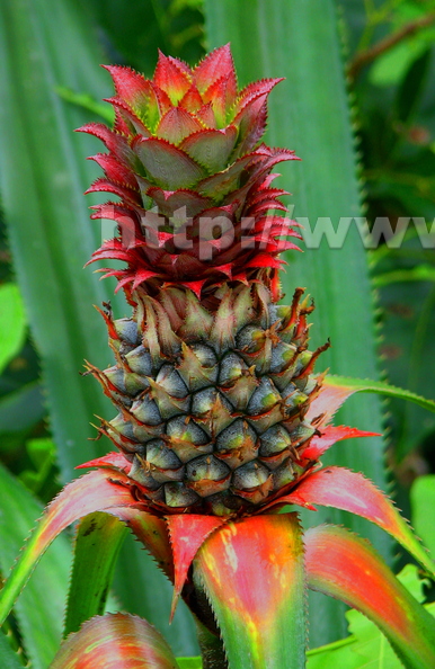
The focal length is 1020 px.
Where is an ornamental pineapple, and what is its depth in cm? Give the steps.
Location: (203, 293)
Edges: (176, 60), (223, 513)
Apparent size = √((223 − 176)² + (513 − 60)²) = 455 px
True size ≈ 16.5 cm
Distance from the camera = focal length × true size / apparent size = 1020 × 16.5 / 455 = 37.0 cm
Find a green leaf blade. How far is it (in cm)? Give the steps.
Location: (92, 568)
Edges: (76, 631), (106, 514)
Apparent size = √((106 − 76)² + (631 − 514)²) = 121 px
True size ≈ 4.8 cm
Distance from the camera = focal length × true size / apparent size = 1020 × 4.8 / 121 = 40.5 cm
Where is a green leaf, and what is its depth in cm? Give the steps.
Location: (257, 590)
Edges: (246, 518), (267, 668)
Apparent size = √((267 − 246)² + (668 − 518)²) = 151 px
True size ≈ 5.1 cm
Distance from the camera = focal length × true size / apparent size = 1020 × 5.1 / 151 = 34.5 cm
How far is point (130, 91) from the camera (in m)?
0.371
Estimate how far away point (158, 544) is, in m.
0.388
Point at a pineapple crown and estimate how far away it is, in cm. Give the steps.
Location: (191, 180)
Edges: (175, 59), (206, 295)
Apparent size = √((206 − 175)² + (295 − 59)²) = 238 px
True size ≈ 8.6 cm
Distance from the camera = focal length × true size / apparent size = 1020 × 8.6 / 238 = 36.9 cm
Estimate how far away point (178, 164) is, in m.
0.356
